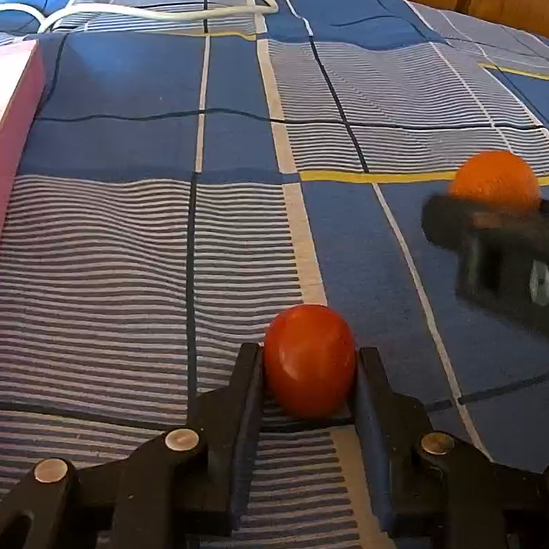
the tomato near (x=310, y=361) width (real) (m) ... 0.024
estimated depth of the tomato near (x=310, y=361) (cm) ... 10.4
